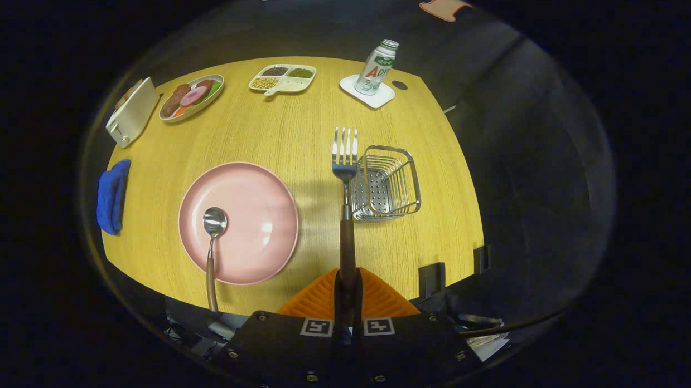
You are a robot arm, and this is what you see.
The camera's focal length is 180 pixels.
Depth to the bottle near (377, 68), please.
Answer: around 325 millimetres
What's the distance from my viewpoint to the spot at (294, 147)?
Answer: around 325 millimetres
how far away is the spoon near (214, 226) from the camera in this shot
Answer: around 220 millimetres
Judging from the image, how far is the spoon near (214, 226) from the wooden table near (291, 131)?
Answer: around 252 millimetres
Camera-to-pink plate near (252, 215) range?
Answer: around 258 millimetres
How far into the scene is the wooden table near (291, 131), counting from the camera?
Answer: around 335 millimetres
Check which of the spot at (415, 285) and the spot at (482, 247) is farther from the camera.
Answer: the spot at (482, 247)
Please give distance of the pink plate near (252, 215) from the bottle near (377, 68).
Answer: around 456 millimetres
